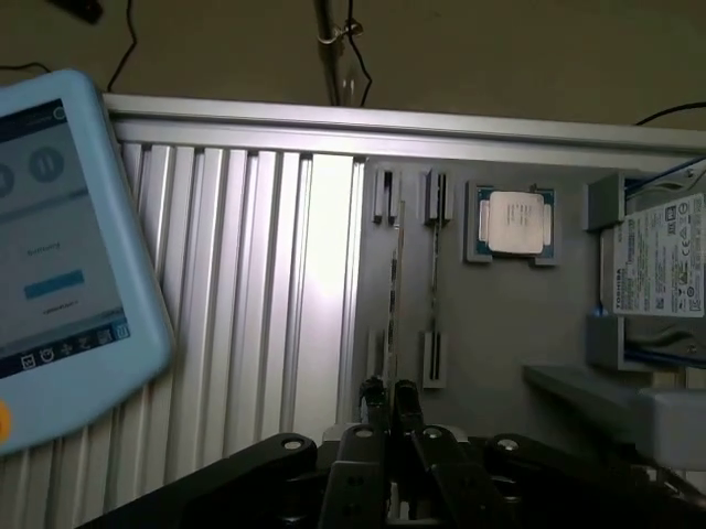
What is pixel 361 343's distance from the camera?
0.301 meters

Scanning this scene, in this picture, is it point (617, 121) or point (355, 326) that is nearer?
point (355, 326)

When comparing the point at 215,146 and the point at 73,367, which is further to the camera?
the point at 215,146

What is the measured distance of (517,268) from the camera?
303mm

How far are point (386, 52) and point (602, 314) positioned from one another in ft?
3.755

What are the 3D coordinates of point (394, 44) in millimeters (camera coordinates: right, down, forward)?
(120, -643, 1233)

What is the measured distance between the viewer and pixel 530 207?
293 millimetres

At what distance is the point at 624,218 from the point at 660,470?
146 millimetres

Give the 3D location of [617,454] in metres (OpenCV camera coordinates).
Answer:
(0.161, 0.113, 0.262)

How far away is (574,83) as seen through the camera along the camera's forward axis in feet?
4.031

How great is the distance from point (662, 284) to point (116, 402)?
329 mm

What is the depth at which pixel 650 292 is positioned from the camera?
0.797ft

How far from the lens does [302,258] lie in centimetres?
31.5

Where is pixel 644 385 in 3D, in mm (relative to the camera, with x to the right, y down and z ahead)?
(202, 80, 297)

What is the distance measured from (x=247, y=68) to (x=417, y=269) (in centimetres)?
113.1

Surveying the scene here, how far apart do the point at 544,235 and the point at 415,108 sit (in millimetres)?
1018

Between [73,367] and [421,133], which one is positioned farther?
[421,133]

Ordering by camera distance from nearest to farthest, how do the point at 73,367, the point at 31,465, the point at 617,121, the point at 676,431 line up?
the point at 676,431 → the point at 73,367 → the point at 31,465 → the point at 617,121

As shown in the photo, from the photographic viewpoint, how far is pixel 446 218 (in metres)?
0.284

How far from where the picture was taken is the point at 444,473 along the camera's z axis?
0.286 ft

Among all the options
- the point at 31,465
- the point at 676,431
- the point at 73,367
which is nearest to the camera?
the point at 676,431

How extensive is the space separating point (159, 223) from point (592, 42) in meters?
1.397

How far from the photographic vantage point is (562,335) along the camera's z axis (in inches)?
11.77
